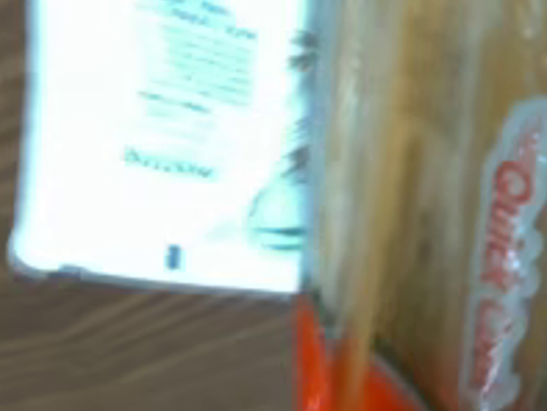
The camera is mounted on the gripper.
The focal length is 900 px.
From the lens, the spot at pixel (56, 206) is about 22 cm away.
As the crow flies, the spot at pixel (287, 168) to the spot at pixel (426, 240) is 6 cm.
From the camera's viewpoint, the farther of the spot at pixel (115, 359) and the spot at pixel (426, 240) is the spot at pixel (115, 359).
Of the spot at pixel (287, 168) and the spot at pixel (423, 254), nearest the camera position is the spot at pixel (423, 254).
